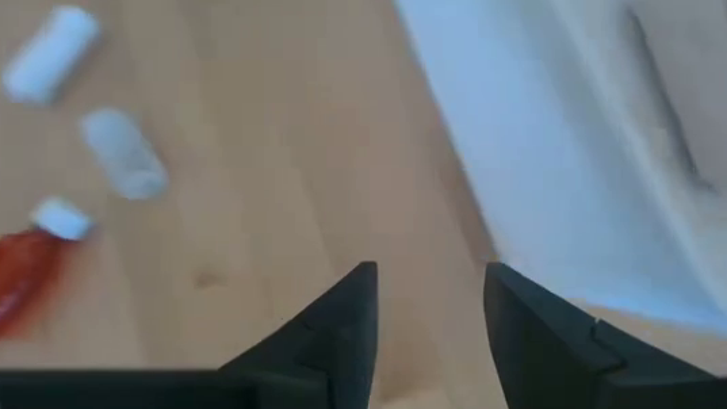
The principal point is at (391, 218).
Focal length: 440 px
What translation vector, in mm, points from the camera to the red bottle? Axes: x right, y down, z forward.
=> (-242, 34, 280)
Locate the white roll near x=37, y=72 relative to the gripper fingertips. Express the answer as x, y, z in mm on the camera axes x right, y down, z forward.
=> (-270, -125, 211)
